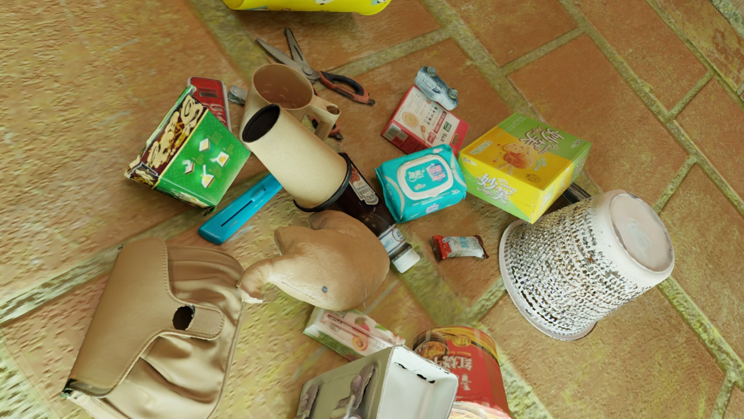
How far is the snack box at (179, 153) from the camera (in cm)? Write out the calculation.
Edge pixels: (194, 85), (127, 178)
Physical span across the line of sight ≈ 13.8 cm
Span in pixels = √((194 − 127)² + (178 − 85)²) = 115 px
Focal length ≈ 530 px
Distance = focal length × physical span ÷ span in pixels = 530 × 13.8 ÷ 115 = 63.6 cm
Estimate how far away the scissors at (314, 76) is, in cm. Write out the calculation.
Edge pixels: (261, 39), (339, 140)
Physical span across the line of sight ≈ 20.7 cm
Span in pixels = √((339 − 261)² + (140 − 39)²) = 128 px
Distance = focal length × physical span ÷ span in pixels = 530 × 20.7 ÷ 128 = 85.7 cm
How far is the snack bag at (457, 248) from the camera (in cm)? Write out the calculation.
Edge pixels: (433, 248), (483, 245)
Physical span across the line of sight ≈ 8.0 cm
Span in pixels = √((483 − 433)² + (248 − 245)²) = 50 px
Distance = focal length × physical span ÷ span in pixels = 530 × 8.0 ÷ 50 = 84.8 cm
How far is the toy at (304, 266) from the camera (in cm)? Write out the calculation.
Edge pixels: (242, 273), (381, 284)
Physical span across the line of sight ≈ 16.9 cm
Span in pixels = √((381 − 242)² + (284 − 273)²) = 139 px
Distance = focal length × physical span ÷ span in pixels = 530 × 16.9 ÷ 139 = 64.4 cm
